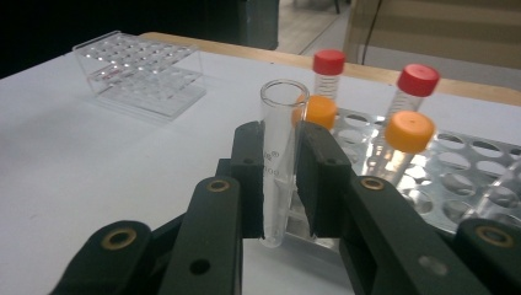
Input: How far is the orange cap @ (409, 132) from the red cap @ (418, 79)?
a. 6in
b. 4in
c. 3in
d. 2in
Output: d
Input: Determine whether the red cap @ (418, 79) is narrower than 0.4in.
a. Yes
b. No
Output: b
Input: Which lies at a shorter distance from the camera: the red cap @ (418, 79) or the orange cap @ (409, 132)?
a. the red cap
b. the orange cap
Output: b
